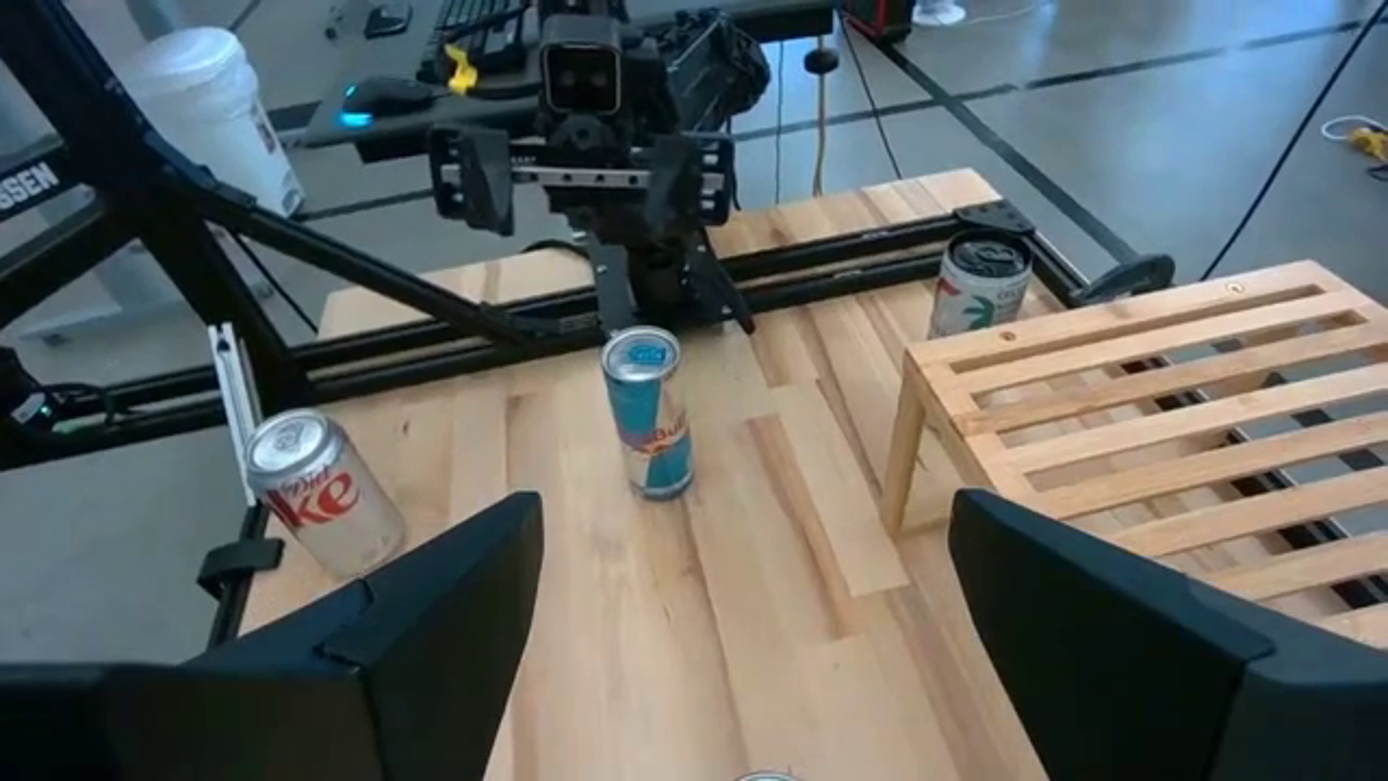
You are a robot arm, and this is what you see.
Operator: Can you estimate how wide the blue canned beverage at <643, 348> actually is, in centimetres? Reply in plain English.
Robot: In reality, the blue canned beverage at <643, 348> is 4.7 centimetres wide.
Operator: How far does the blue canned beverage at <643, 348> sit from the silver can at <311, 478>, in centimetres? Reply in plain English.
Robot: Straight-line distance, the silver can at <311, 478> to the blue canned beverage at <643, 348>: 23.0 centimetres.
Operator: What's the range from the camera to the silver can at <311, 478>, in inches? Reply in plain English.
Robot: The depth of the silver can at <311, 478> is 17.8 inches.
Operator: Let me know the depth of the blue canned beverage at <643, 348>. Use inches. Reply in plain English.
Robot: Relative to the camera, the blue canned beverage at <643, 348> sits at a depth of 18.4 inches.
